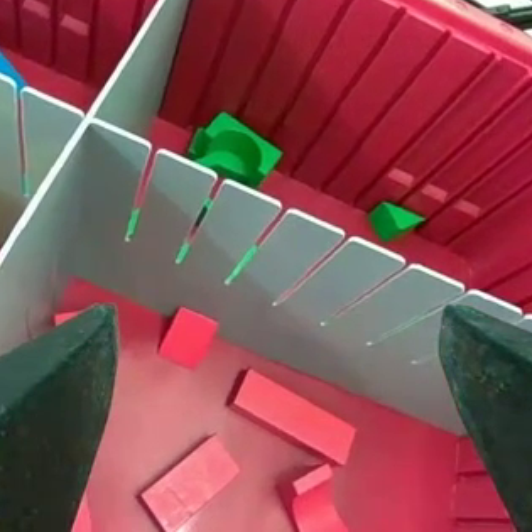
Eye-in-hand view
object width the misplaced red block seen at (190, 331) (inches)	1.3
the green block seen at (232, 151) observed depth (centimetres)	45.4
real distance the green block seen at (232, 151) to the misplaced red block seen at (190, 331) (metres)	0.156
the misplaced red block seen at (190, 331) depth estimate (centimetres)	38.5
